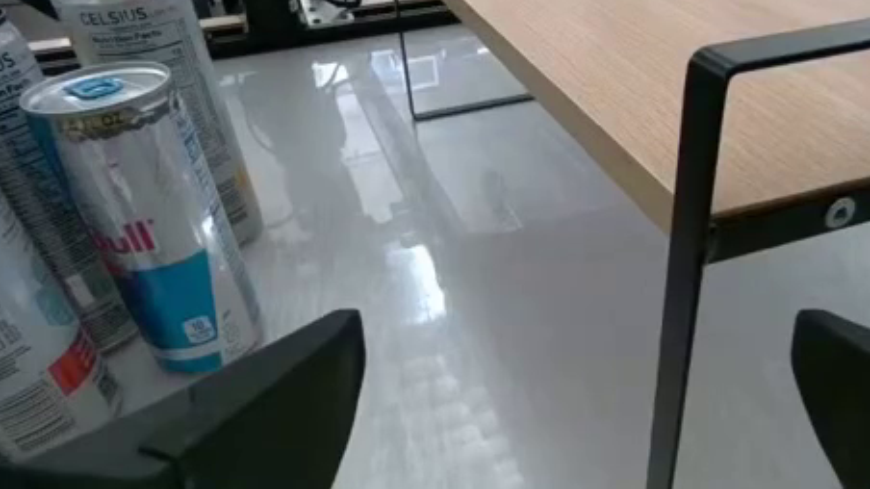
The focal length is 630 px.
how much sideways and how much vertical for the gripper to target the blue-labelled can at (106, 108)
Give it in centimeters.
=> Left: 16.0 centimeters and up: 2.1 centimeters
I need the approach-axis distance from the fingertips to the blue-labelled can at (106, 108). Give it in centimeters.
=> 12.8 centimeters
